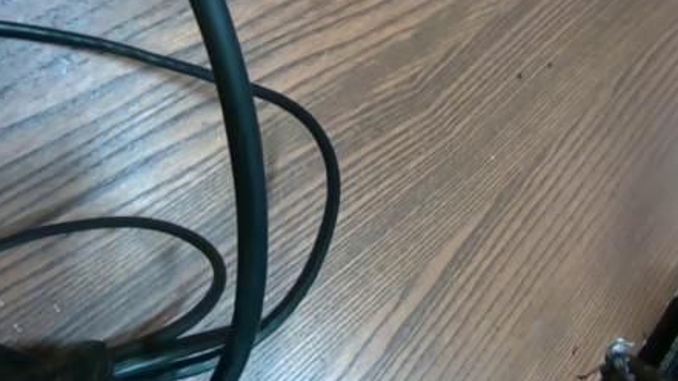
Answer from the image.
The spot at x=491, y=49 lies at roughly 29.0 cm from the camera.
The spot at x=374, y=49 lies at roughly 24.7 cm from the camera.
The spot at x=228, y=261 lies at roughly 21.3 cm from the camera.
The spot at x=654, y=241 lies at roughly 39.5 cm from the camera.
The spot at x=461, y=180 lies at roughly 28.1 cm from the camera.
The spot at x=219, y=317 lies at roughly 21.2 cm from the camera.
